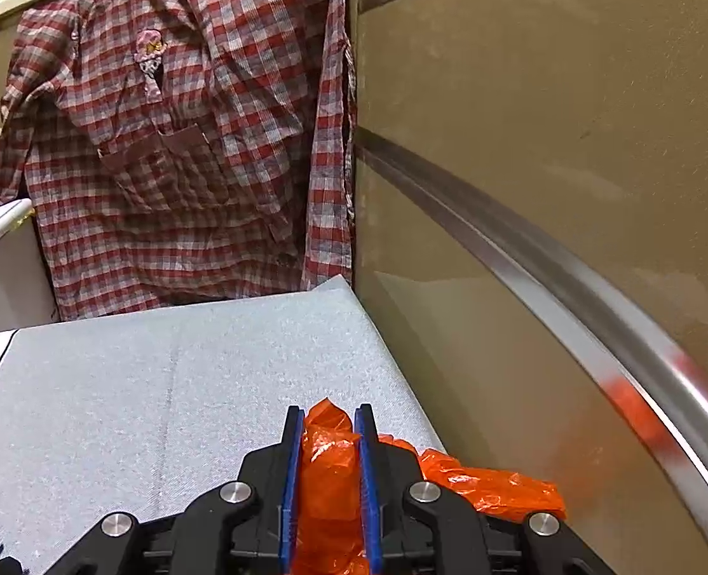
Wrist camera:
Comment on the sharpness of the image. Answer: Mostly clear, slightly soft.
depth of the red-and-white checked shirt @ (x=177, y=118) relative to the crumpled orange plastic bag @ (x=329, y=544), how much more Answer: 48.2 centimeters.
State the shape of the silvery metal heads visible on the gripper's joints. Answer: They are round, like flat discs.
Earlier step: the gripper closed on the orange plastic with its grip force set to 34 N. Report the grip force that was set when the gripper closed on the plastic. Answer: The grip force was set to 34 N.
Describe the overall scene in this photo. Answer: A black two-fingered gripper with blue inner pads holds crumpled, shiny orange plastic over a light grey surface. A red-and-white checked garment hangs at the back, next to part of a pale bin-like object on the left. A glossy brown panel with a metal strip runs along the right side.
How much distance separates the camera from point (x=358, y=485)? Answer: 9.3 centimeters.
